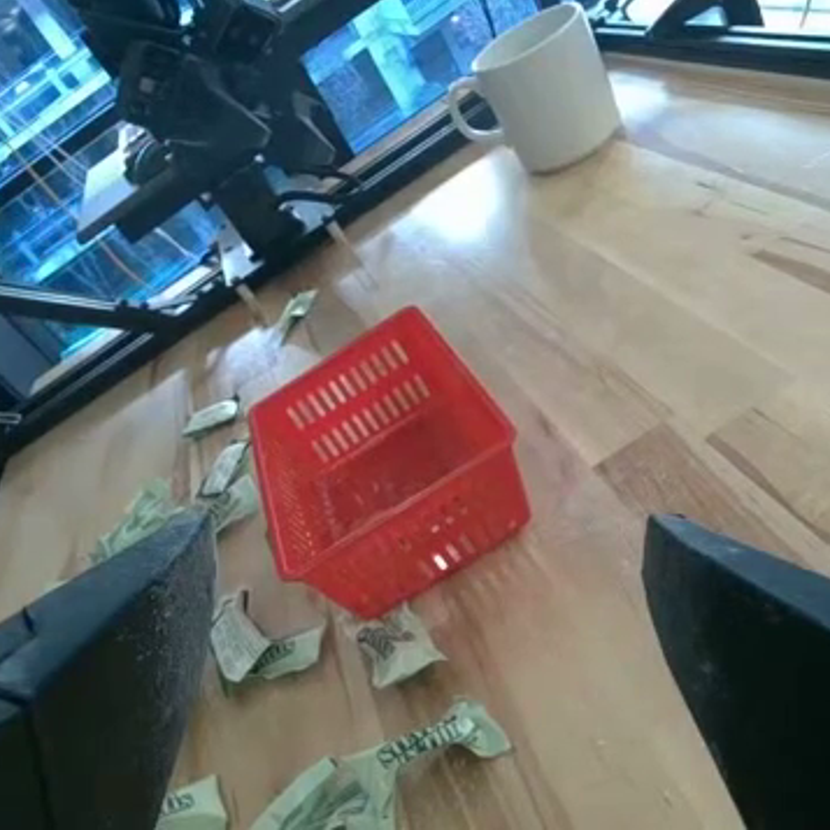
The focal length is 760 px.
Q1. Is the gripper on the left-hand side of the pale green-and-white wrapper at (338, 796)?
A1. Nope.

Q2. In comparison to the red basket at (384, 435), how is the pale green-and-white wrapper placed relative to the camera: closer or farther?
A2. Closer.

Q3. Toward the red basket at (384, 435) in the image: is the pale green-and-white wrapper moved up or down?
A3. Up.

